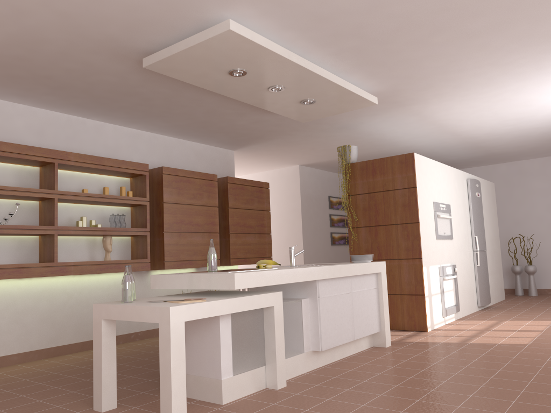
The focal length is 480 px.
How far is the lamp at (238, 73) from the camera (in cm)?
379.6
